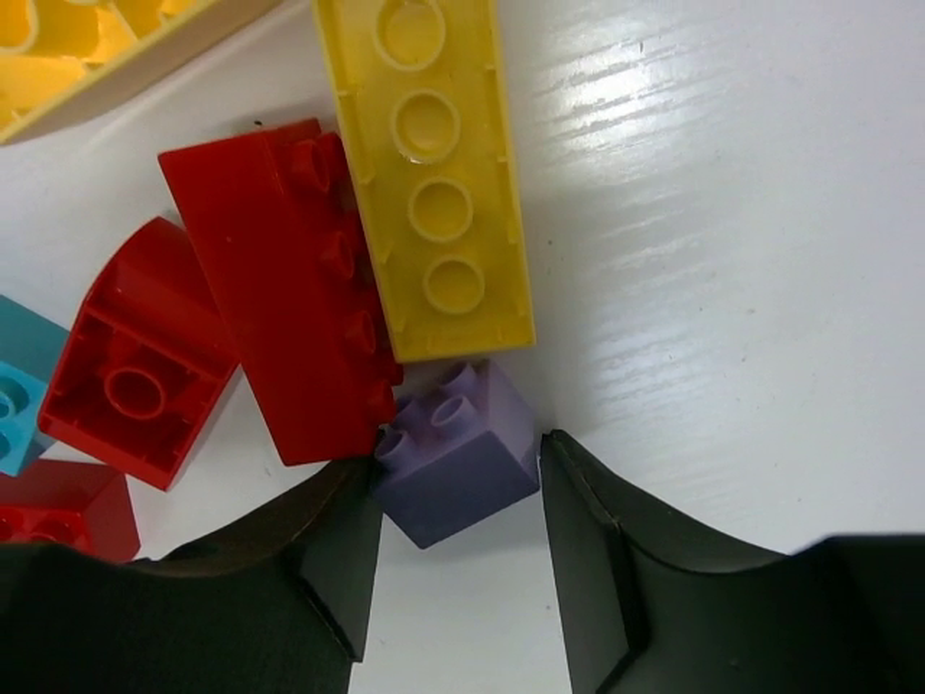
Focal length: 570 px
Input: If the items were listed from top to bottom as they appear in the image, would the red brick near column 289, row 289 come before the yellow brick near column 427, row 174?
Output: No
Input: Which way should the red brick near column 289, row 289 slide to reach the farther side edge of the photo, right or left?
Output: Right
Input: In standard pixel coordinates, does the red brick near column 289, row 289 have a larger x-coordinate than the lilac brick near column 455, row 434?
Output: No
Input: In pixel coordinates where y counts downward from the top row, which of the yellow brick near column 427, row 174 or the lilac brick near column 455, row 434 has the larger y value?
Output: The lilac brick
